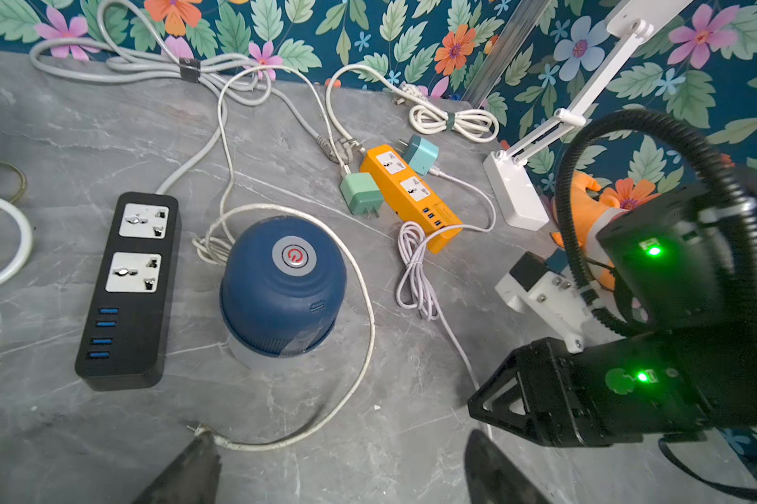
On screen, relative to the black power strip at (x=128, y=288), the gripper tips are lower.
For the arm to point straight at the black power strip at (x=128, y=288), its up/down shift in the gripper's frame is 3.9 cm down.
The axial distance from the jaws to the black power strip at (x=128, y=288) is 15.1 cm.
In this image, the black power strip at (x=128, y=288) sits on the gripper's left.
